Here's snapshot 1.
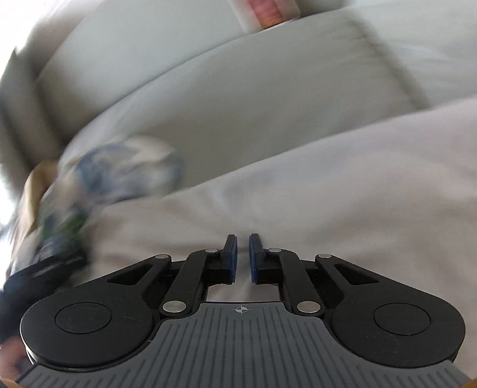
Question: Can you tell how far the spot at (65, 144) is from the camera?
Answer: ~22.8 inches.

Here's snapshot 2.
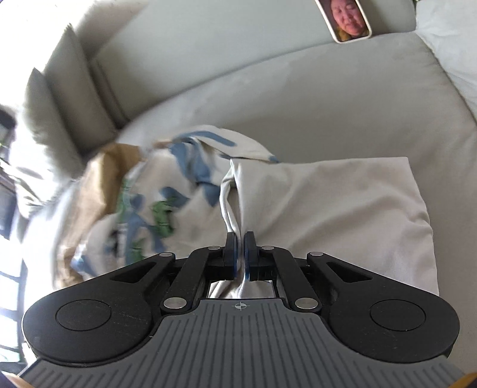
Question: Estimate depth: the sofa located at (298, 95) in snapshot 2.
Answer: ~12.0 inches.

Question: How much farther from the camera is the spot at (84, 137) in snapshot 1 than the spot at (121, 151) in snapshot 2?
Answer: 4.0 inches.

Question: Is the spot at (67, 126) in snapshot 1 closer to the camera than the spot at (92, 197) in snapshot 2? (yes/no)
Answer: No.

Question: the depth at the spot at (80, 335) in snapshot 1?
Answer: ~1.5 inches.

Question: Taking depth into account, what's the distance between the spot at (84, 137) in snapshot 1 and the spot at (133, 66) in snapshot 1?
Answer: ~7.2 inches.

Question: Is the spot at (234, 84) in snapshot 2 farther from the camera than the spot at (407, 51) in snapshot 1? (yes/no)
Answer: Yes.

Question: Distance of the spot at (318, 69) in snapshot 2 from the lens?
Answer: ~12.3 inches.

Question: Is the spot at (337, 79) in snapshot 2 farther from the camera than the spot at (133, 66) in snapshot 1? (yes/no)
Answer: No.

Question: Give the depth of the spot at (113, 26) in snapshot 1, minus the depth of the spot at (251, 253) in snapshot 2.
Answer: 9.0 inches.

